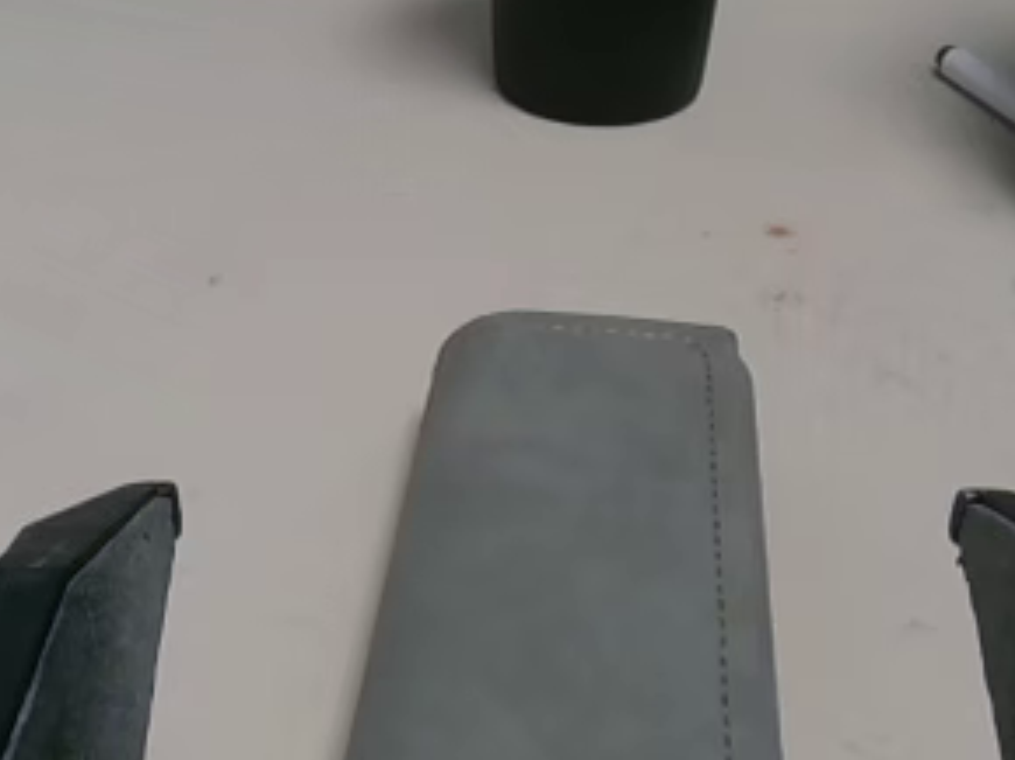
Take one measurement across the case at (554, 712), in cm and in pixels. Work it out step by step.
True size ≈ 5.7 cm
Edge pixels: (355, 712), (778, 712)
Size in pixels = 778 - 355 = 423 px
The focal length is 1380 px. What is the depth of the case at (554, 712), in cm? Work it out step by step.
Distance from the camera = focal length * true size / size in pixels = 1380 * 5.7 / 423 = 18.6 cm
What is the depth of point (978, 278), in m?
0.312
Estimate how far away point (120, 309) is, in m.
0.304
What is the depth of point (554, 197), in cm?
34.4
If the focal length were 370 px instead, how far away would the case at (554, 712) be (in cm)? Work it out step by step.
Distance from the camera = focal length * true size / size in pixels = 370 * 5.7 / 423 = 5.0 cm
